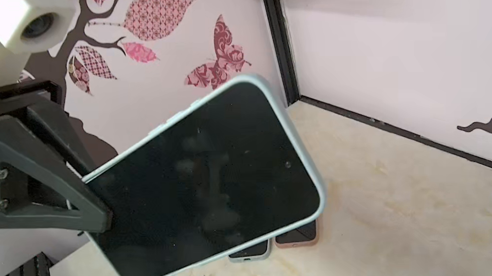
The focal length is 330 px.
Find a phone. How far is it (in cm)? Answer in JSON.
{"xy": [218, 183], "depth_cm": 17.1}
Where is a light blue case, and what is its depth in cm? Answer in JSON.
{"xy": [244, 78], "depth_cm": 14.8}
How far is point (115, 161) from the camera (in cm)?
18.4
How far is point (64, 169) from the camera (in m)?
0.193
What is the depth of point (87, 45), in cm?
66.4
